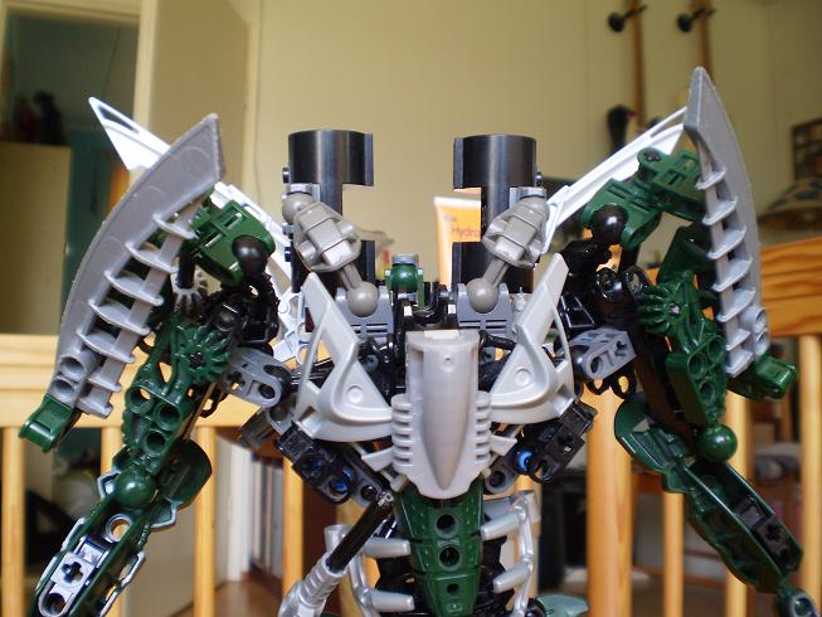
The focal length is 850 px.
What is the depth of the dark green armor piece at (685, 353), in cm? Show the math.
Edges: (654, 284), (719, 423)
Actual size ≈ 4.3 cm
Size in pixels = sqrt((719 - 654)^2 + (423 - 284)^2) = 153 px
Distance from the camera = focal length * actual size / size in pixels = 850 * 4.3 / 153 = 23.9 cm
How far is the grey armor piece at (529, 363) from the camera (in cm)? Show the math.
Edges: (552, 256), (559, 415)
Actual size ≈ 4.4 cm
Size in pixels = sqrt((559 - 552)^2 + (415 - 256)^2) = 159 px
Distance from the camera = focal length * actual size / size in pixels = 850 * 4.4 / 159 = 23.5 cm
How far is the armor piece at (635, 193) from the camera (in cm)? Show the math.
Edges: (581, 222), (699, 171)
Actual size ≈ 3.8 cm
Size in pixels = sqrt((699 - 581)^2 + (222 - 171)^2) = 129 px
Distance from the camera = focal length * actual size / size in pixels = 850 * 3.8 / 129 = 25.0 cm
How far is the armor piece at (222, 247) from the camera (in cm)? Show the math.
Edges: (203, 204), (265, 261)
Actual size ≈ 2.5 cm
Size in pixels = sqrt((265 - 203)^2 + (261 - 204)^2) = 84 px
Distance from the camera = focal length * actual size / size in pixels = 850 * 2.5 / 84 = 25.3 cm
